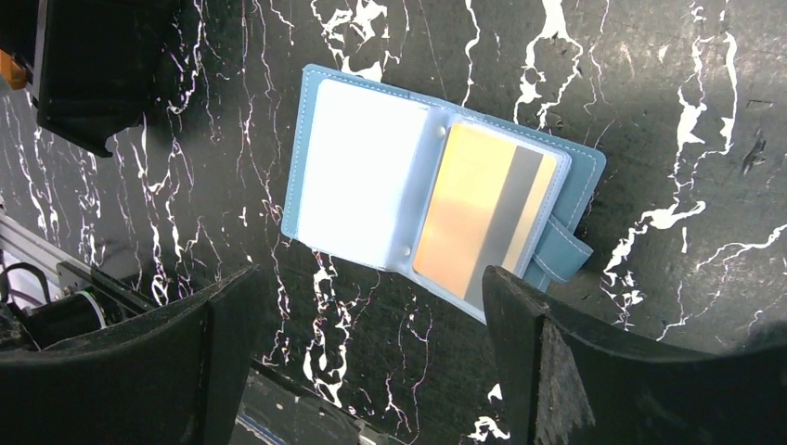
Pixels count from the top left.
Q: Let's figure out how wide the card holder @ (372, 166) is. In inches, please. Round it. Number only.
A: 4
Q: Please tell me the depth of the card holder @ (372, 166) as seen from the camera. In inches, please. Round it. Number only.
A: 8
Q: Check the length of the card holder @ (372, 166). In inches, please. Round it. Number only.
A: 6
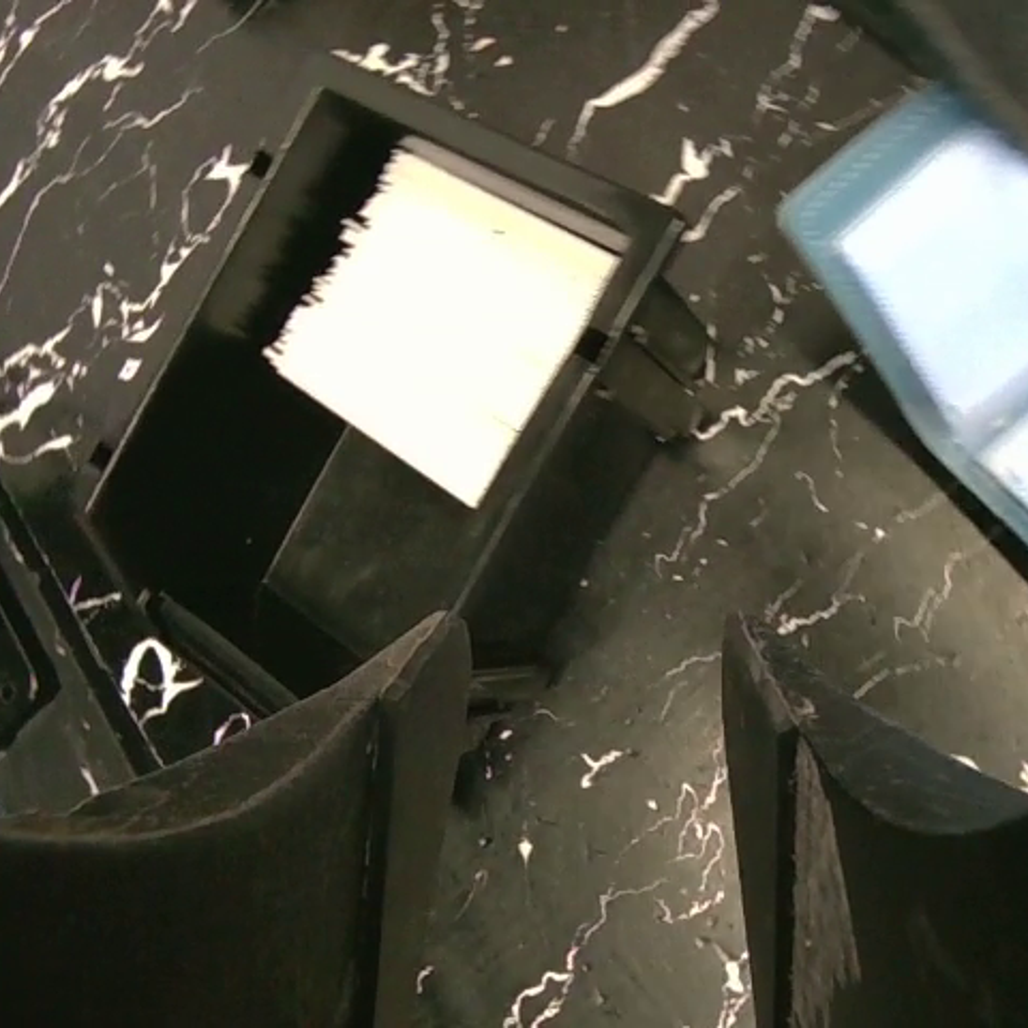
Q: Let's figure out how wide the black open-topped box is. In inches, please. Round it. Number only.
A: 5
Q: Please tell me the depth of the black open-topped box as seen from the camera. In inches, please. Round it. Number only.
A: 13
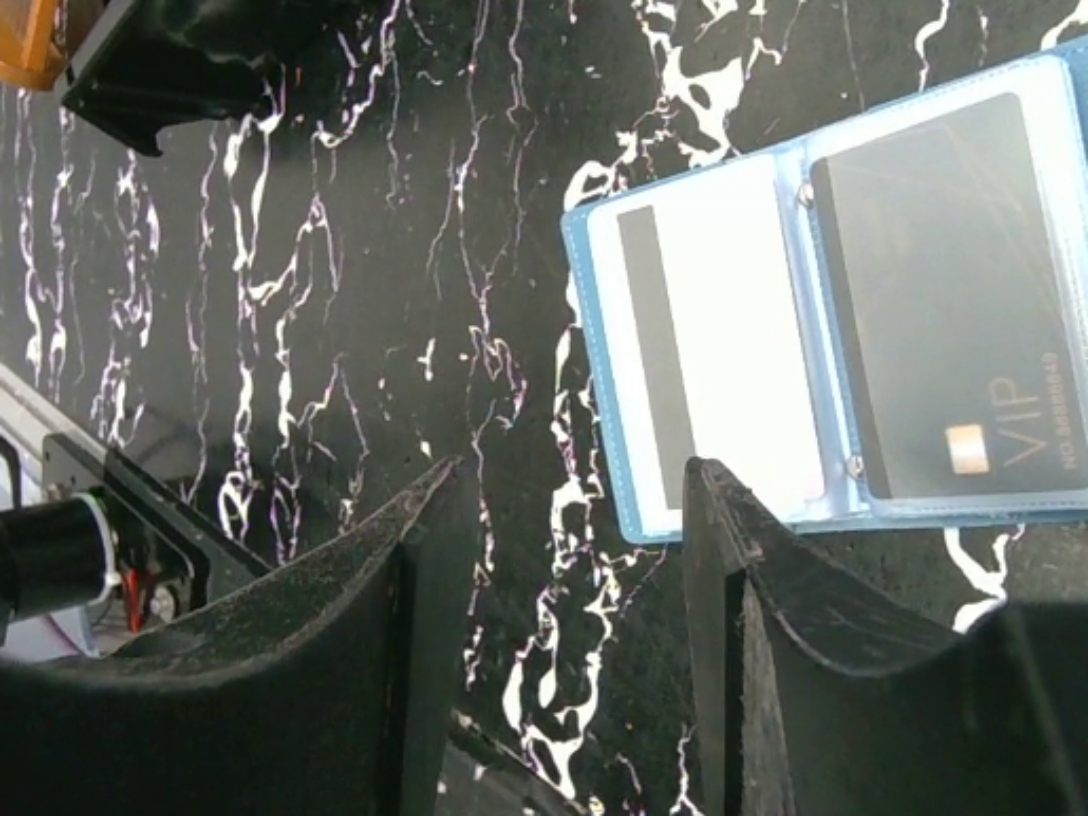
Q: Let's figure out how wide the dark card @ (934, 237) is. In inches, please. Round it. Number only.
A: 2
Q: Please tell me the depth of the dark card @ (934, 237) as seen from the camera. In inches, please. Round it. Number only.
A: 8
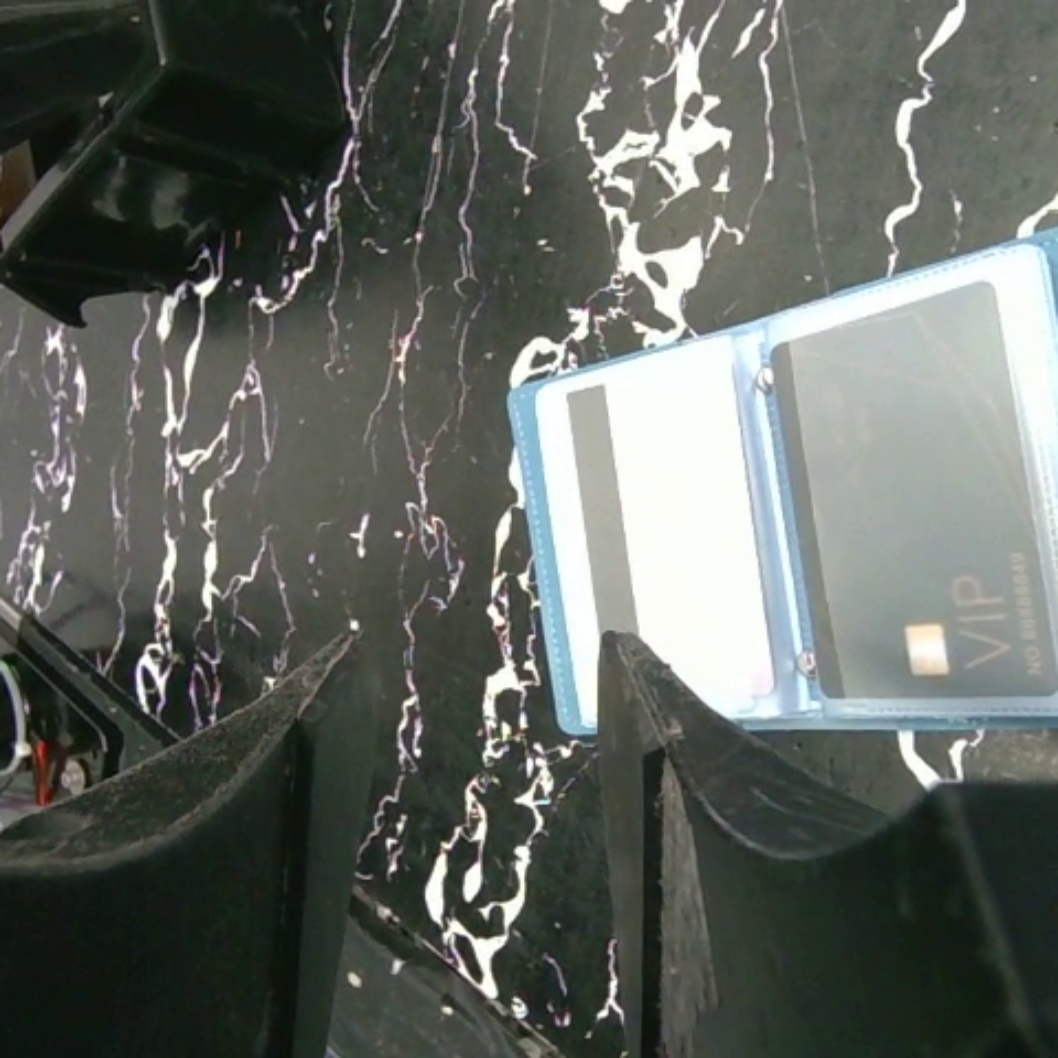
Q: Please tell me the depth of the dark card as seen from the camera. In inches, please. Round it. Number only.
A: 8
